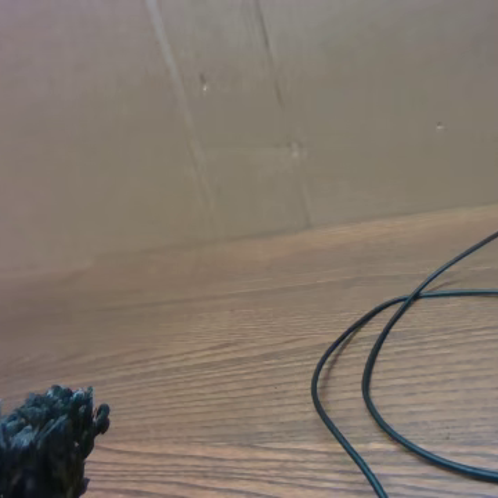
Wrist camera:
> Relative to my gripper, is the charger at <419, 293> on the left or the right?
Right.
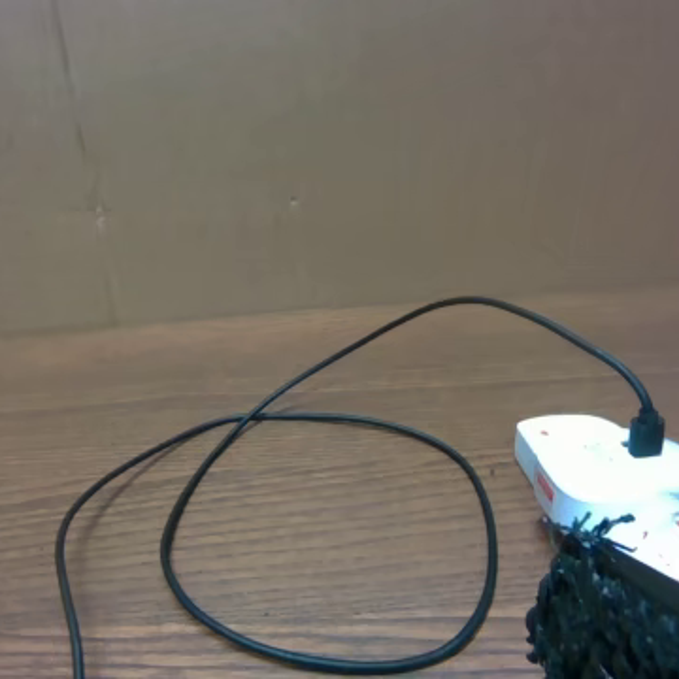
> Relative to my gripper, is the socket at <595, 478> on the left or the right?
Right.
